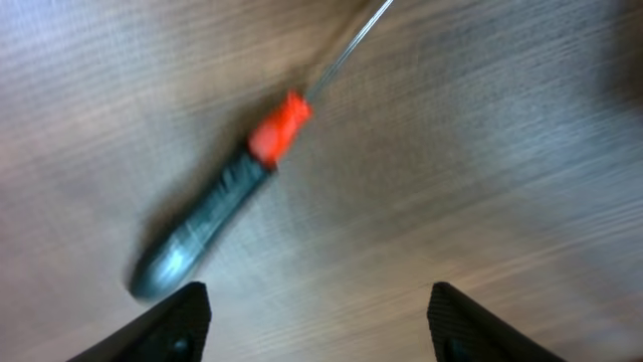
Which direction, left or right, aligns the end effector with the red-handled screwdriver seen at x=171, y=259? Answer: For the red-handled screwdriver seen at x=171, y=259, it's left.
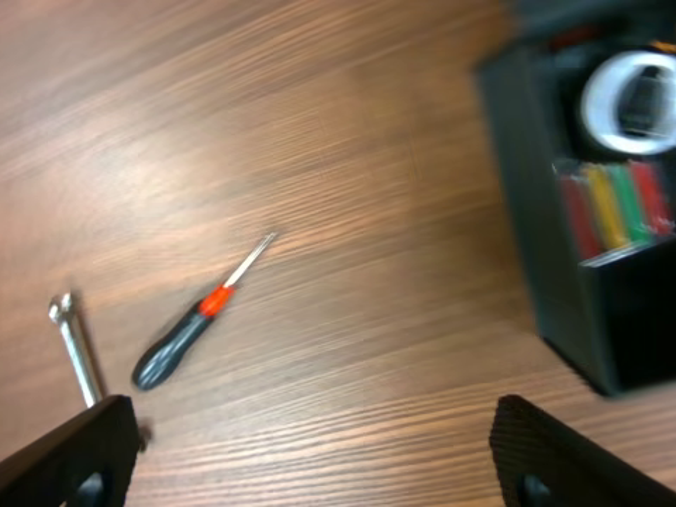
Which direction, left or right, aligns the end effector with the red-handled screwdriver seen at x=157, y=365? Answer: For the red-handled screwdriver seen at x=157, y=365, it's left.
